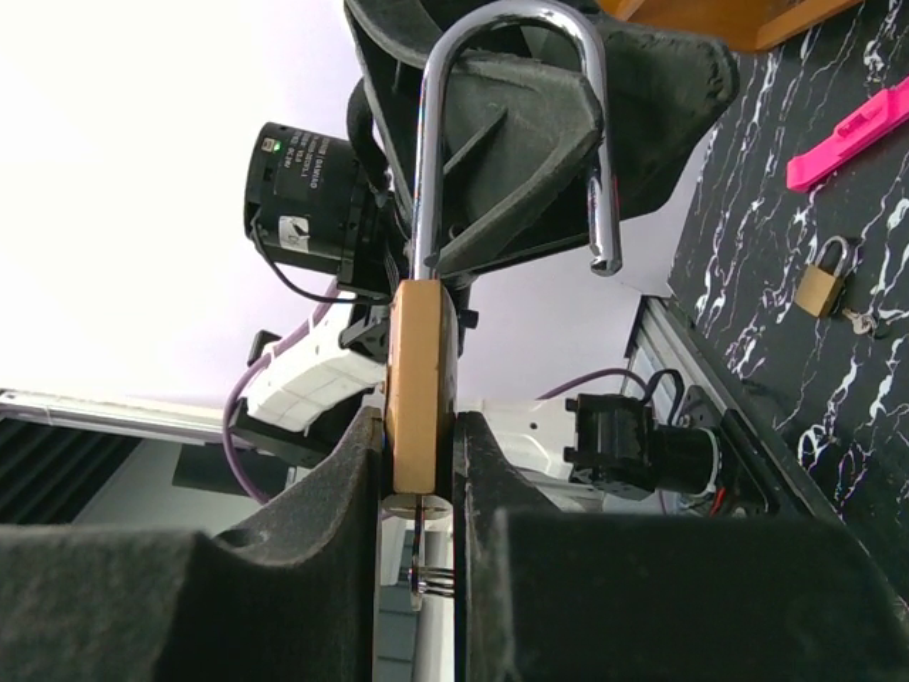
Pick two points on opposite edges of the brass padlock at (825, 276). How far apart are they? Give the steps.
True size ≈ 5.9 cm
Endpoints: (810, 313), (842, 237)
Apparent size = √((842 - 810)² + (313 - 237)²) = 82 px
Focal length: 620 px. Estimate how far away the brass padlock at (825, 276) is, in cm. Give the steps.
Depth = focal length × true size / apparent size = 620 × 5.9 / 82 = 44.6 cm
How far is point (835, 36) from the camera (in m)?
0.48
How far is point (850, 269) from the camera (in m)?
0.43
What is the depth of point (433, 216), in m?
0.15
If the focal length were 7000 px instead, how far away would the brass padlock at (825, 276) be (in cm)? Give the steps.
Depth = focal length × true size / apparent size = 7000 × 5.9 / 82 = 503.7 cm
